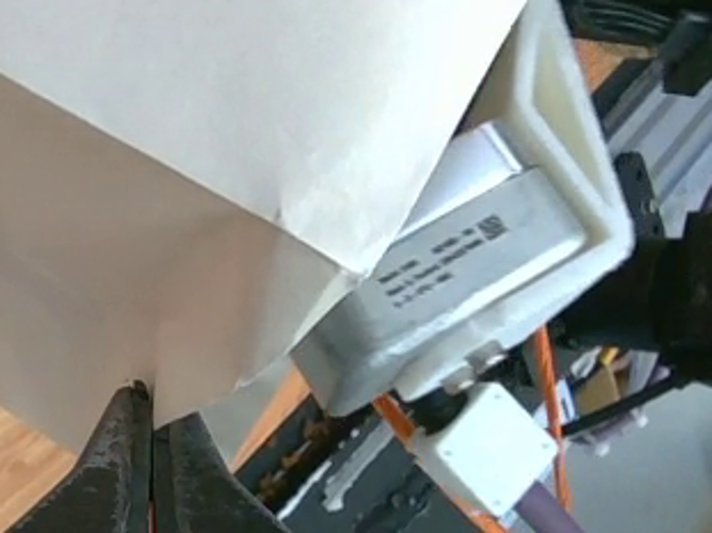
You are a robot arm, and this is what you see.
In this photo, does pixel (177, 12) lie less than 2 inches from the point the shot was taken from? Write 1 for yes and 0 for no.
0
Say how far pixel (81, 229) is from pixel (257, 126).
Approx. 1.1 inches
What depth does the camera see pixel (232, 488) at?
Approx. 4.0 inches
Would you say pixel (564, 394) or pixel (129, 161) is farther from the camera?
Pixel (564, 394)
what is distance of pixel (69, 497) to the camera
Approx. 3.8 inches
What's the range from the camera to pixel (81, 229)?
Approx. 4.4 inches
